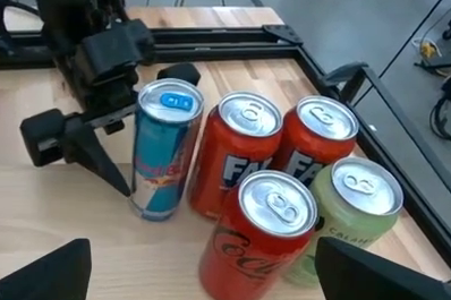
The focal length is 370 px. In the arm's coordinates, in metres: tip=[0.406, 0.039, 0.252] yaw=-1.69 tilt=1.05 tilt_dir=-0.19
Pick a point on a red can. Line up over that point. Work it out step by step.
Red can: at (264, 225)
Going straight down, the gripper lands: below the image
Gap right in the image ≈ 0.060 m
Gap up in the image ≈ 0.077 m
Image right, in the arm's axes = (cos(yaw), sin(yaw)) = (cos(-1.69), sin(-1.69)) = (-0.119, -0.993)
Image up, in the arm's axes = (-sin(yaw), cos(yaw)) = (0.993, -0.119)
Move = gap right × image right + gap up × image up = 0.060 × (-0.119, -0.993) + 0.077 × (0.993, -0.119) = (0.069, -0.069) m
New position = tip + move = (0.406, 0.039) + (0.069, -0.069) = (0.475, -0.030) m
Distance to move = √(0.069² + (-0.069)²) = 0.098 m
Lined up already (within 0.02 m)? 0.098 ≥ 0.02, so no
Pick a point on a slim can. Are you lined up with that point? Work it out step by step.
Slim can: at (169, 111)
Going straight down, the gripper lands: below the image
Gap right in the image ≈ -0.004 m
Gap up in the image ≈ 0.162 m
Image right, in the arm's axes = (cos(yaw), sin(yaw)) = (cos(-1.69), sin(-1.69)) = (-0.119, -0.993)
Image up, in the arm's axes = (-sin(yaw), cos(yaw)) = (0.993, -0.119)
Move = gap right × image right + gap up × image up = -0.004 × (-0.119, -0.993) + 0.162 × (0.993, -0.119) = (0.161, -0.015) m
New position = tip + move = (0.406, 0.039) + (0.161, -0.015) = (0.567, 0.024) m
Distance to move = √(0.161² + (-0.015)²) = 0.162 m
Lined up (within 0.02 m)? 0.162 ≥ 0.02, so no
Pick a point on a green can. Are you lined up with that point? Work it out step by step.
Green can: at (355, 189)
Going straight down, the gripper lands: below the image
Gap right in the image ≈ 0.134 m
Gap up in the image ≈ 0.114 m
Image right, in the arm's axes = (cos(yaw), sin(yaw)) = (cos(-1.69), sin(-1.69)) = (-0.119, -0.993)
Image up, in the arm's axes = (-sin(yaw), cos(yaw)) = (0.993, -0.119)
Move = gap right × image right + gap up × image up = 0.134 × (-0.119, -0.993) + 0.114 × (0.993, -0.119) = (0.097, -0.147) m
New position = tip + move = (0.406, 0.039) + (0.097, -0.147) = (0.503, -0.108) m
Distance to move = √(0.097² + (-0.147)²) = 0.176 m
Lined up (within 0.02 m)? 0.176 ≥ 0.02, so no
